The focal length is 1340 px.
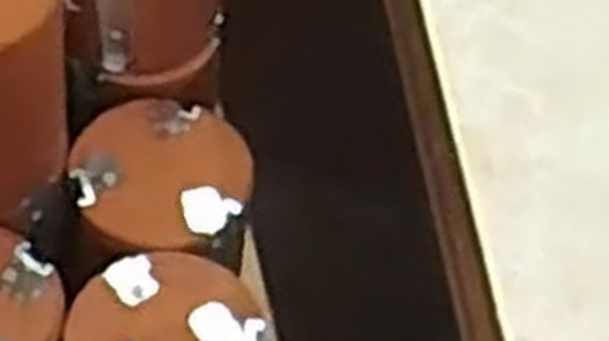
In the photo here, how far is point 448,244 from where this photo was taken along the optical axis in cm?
52.7

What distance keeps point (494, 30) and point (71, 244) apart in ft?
0.678

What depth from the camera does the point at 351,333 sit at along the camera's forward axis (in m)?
1.134

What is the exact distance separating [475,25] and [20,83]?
0.618 ft

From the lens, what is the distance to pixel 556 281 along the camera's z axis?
0.480 meters

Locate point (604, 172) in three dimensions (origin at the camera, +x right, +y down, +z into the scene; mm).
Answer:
(111, 0, 516)

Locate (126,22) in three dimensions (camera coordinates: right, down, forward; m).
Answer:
(-0.077, -0.065, 0.576)

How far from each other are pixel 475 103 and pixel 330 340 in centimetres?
63.2

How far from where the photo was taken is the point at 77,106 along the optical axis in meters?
0.601

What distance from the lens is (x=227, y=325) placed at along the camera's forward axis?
0.529m

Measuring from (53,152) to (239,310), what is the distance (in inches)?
4.17

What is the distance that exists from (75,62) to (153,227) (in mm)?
95

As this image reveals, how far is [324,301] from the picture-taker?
1.141 meters

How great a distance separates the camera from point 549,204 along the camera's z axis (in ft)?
1.648

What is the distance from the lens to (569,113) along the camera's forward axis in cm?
53.4

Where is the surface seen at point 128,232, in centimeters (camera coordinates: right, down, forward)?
(-7.2, 2.6, 54.9)

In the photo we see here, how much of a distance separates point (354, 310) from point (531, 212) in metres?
0.645

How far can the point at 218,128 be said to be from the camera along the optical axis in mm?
591
